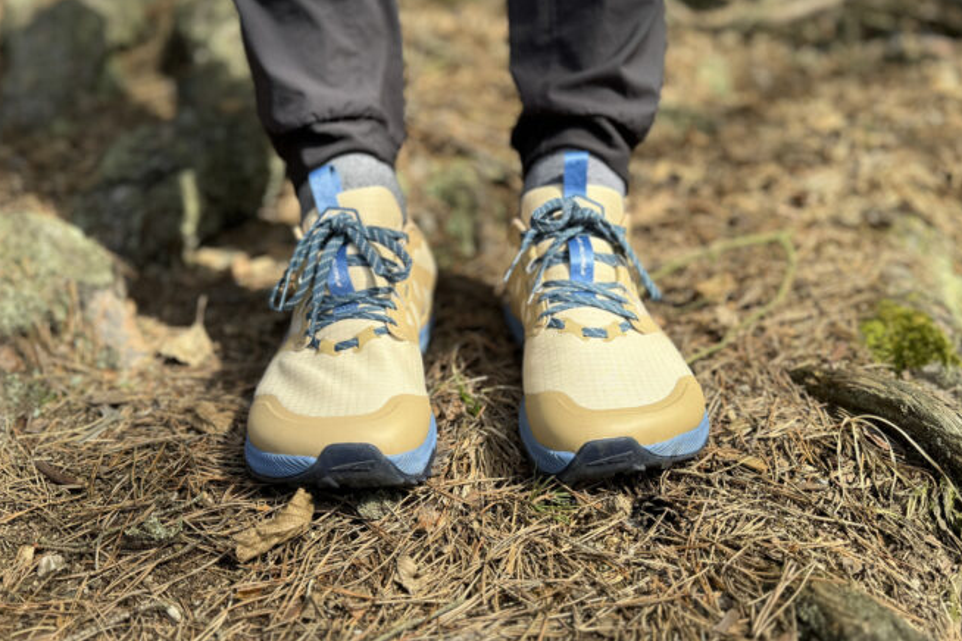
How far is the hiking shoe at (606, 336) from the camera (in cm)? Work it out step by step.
Opposite edges: (558, 157), (681, 461)
Physical size parallel to the image plane: about 21.2 cm
Size in the image = sqrt((681 - 558)^2 + (461 - 157)^2) = 328 px
Focal length: about 910 px
Distance = focal length * physical size / size in the image = 910 * 21.2 / 328 = 58.8 cm
